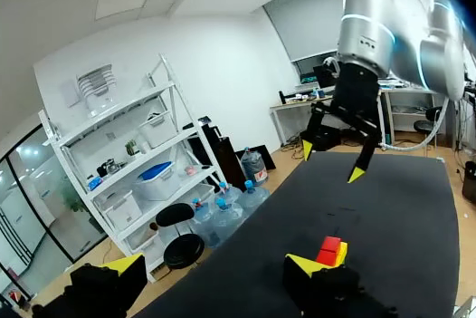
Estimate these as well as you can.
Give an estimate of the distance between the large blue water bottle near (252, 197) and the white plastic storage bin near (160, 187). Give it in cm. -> Around 73.5 centimetres, point to point.
